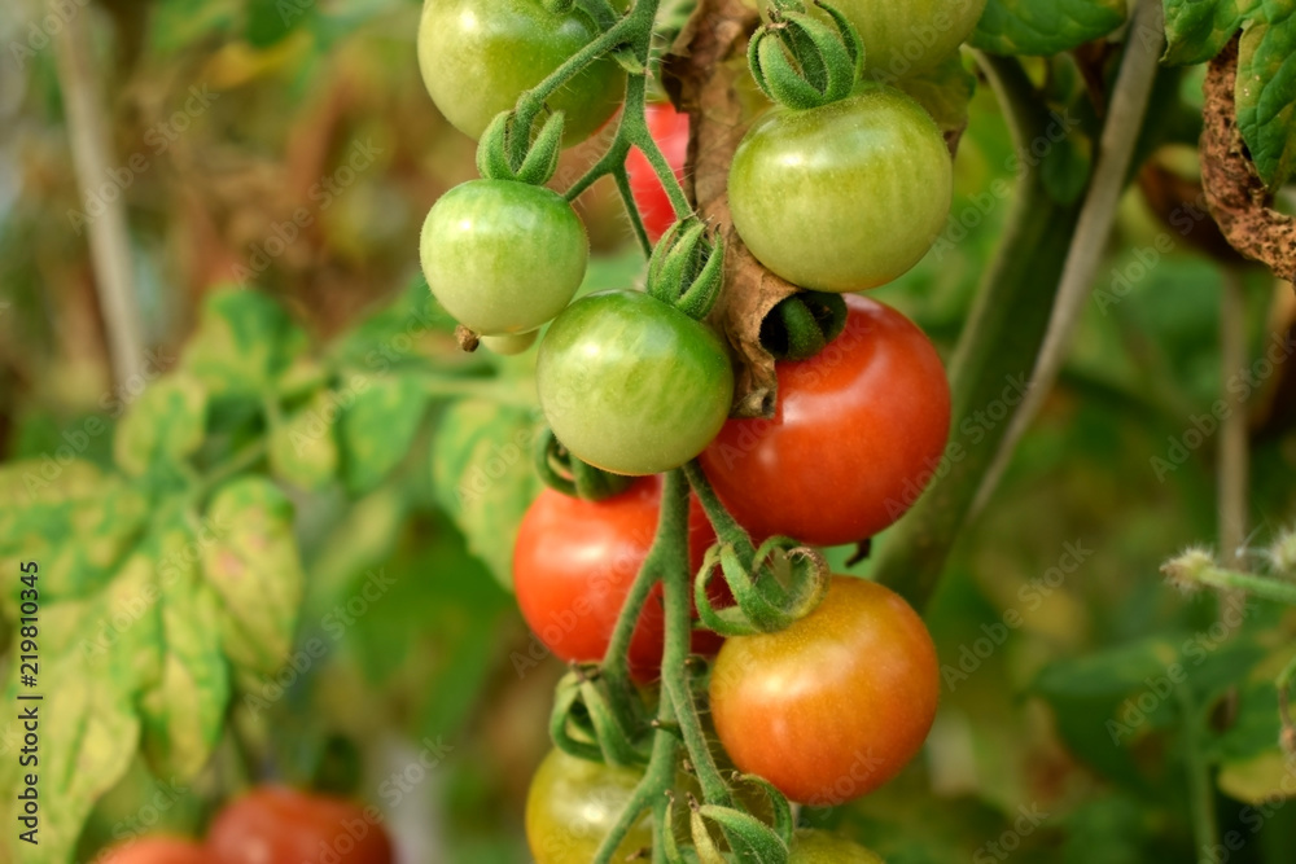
Give me the depth of the green plant stem at pixel [988, 346].
1: 0.32 m
2: 0.45 m
3: 0.22 m
1
How far from the camera would you say the red ripe tomato at pixel [839, 435] is?
1: 0.80 m
2: 1.38 m
3: 0.27 m
4: 0.46 m
3
Compute the depth difference, point [1018, 359] minus the green tomato at pixel [843, 189].
1: 0.15 m
2: 0.07 m
3: 0.30 m
2
Find the distance between the green plant stem at pixel [988, 346] and the green tomato at pixel [843, 189].
1: 0.14 m
2: 0.25 m
3: 0.08 m
4: 0.45 m
3
Estimate the real-world distance between the green leaf at pixel [184, 663] and the red ripe tomato at pixel [839, 435].
1: 0.09 m
2: 0.15 m
2
